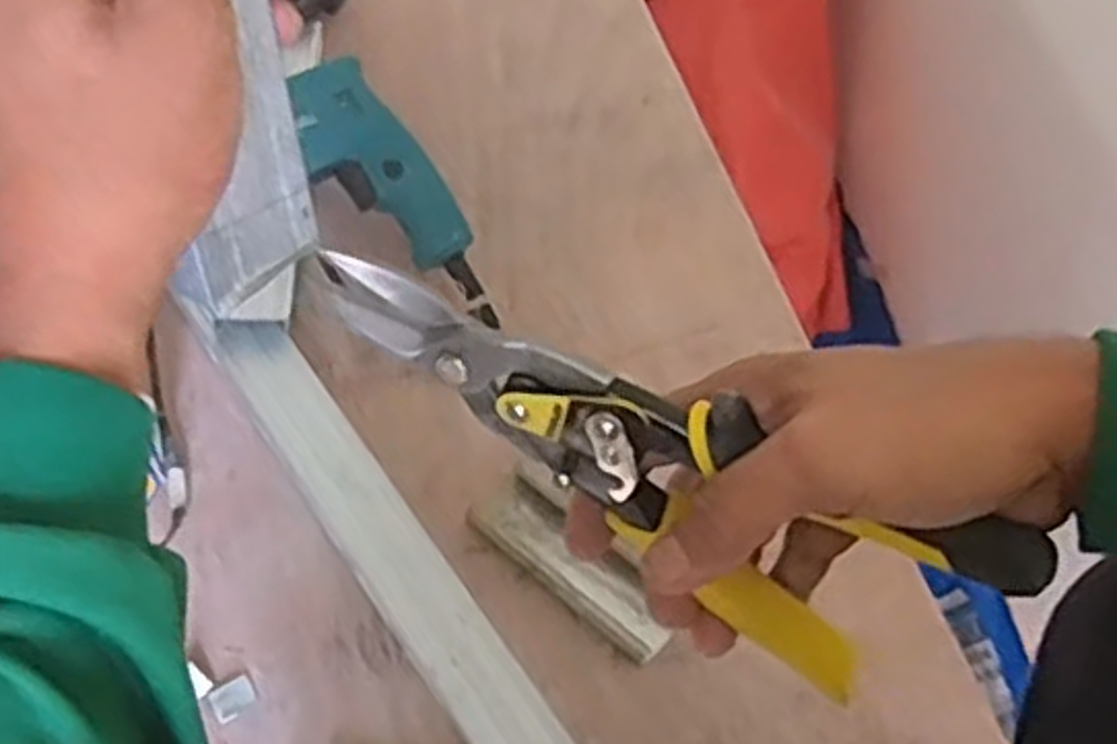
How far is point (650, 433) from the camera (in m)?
0.380
